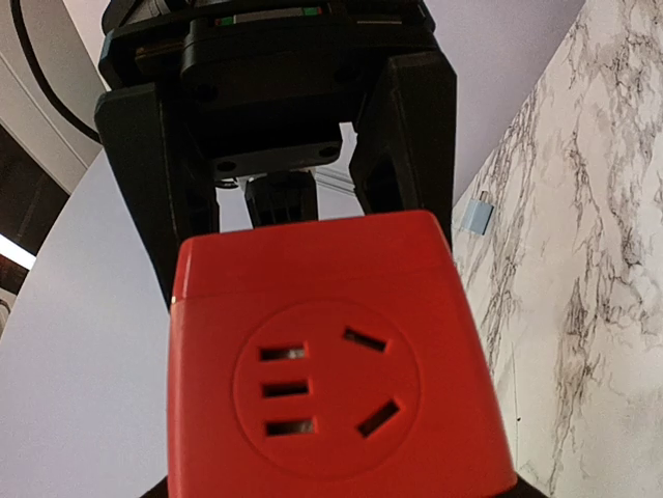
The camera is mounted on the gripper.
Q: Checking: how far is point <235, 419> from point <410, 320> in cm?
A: 3.5 centimeters
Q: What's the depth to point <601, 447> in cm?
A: 11.8 centimeters
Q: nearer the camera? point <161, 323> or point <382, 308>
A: Point <382, 308>
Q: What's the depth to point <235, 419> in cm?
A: 5.2 centimeters
